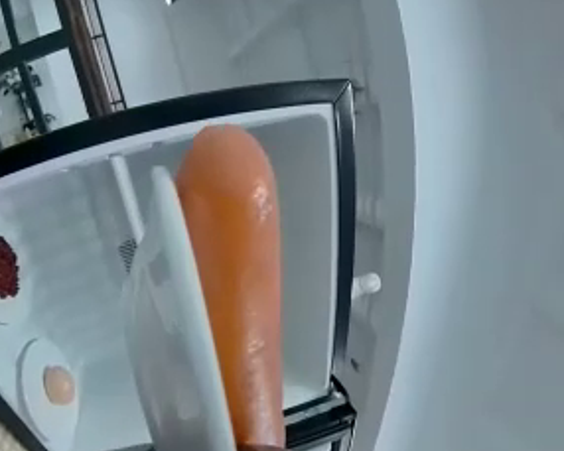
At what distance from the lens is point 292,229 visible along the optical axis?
0.39 metres

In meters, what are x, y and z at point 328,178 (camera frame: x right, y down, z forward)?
(0.046, -0.046, 0.306)

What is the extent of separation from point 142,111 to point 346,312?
12.17 inches

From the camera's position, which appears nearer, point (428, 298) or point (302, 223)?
point (302, 223)

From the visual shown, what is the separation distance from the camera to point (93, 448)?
0.28 m

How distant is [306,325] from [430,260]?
1.41 meters

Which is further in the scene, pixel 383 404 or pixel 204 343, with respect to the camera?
pixel 383 404

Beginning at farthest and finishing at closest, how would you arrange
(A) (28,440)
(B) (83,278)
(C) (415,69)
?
(C) (415,69), (B) (83,278), (A) (28,440)

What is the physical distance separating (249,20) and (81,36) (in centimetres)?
335.0

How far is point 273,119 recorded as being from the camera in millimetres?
265

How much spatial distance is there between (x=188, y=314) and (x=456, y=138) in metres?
1.74

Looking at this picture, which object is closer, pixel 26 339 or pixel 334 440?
pixel 26 339

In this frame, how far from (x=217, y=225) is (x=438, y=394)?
9.186 feet

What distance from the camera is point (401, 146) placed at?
1.43 m

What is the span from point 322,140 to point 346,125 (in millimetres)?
27

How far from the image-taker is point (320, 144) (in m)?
0.30

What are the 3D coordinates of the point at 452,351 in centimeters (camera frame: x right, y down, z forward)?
(128.7, 84.3, 202.0)

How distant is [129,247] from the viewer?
0.43 meters

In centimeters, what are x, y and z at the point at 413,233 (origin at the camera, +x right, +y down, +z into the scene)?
(64.1, 2.3, 149.0)

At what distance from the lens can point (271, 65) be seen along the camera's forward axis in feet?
11.66

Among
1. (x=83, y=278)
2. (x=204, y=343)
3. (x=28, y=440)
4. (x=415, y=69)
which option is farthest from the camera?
(x=415, y=69)

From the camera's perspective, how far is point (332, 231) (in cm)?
32.2

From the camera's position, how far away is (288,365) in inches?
17.51
